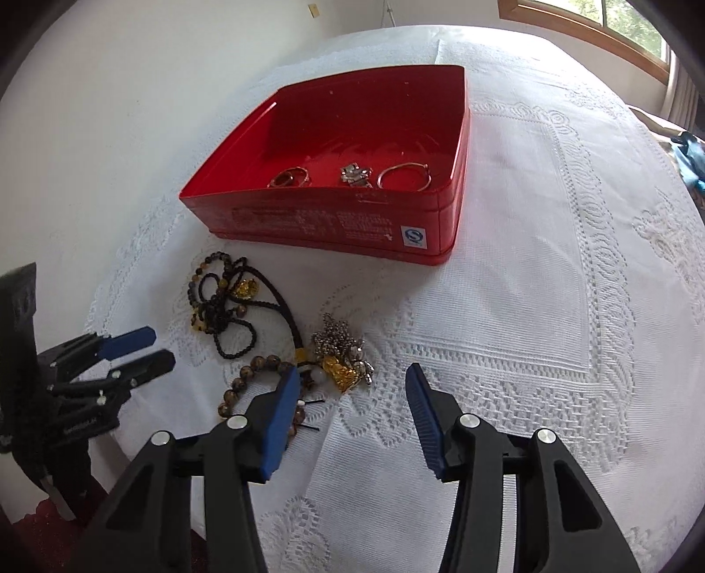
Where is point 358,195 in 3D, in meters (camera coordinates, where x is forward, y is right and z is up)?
(0.141, 0.004, 0.058)

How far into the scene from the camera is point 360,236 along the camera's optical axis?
178 millimetres

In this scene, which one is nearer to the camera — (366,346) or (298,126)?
(366,346)

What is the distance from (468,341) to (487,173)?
15.5cm

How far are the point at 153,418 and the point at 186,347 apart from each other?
86 millimetres

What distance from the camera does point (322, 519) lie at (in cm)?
12.6

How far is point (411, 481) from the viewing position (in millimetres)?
126

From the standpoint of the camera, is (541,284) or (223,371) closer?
(541,284)

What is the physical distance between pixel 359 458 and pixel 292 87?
41.4 centimetres

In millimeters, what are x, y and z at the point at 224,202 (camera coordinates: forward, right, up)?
(192, -103, 79)

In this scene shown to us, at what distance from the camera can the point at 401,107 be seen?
26.8 centimetres

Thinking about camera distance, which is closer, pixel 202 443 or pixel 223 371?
pixel 202 443

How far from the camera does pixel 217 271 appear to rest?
0.24 metres

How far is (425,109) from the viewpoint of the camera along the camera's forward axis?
0.26 metres

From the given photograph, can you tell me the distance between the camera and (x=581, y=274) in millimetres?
141

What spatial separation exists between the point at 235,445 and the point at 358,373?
0.335 ft

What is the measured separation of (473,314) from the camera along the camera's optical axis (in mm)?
157

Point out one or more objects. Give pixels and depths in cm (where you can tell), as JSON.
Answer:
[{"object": "red box", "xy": [339, 230], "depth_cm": 18.1}, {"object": "white lace cloth", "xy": [551, 308]}, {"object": "metal watch", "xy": [357, 174], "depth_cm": 21.9}, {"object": "wooden bracelet", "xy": [246, 379]}, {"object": "gold charm", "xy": [341, 374], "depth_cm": 16.2}, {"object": "ring-like bangle", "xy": [291, 178]}]
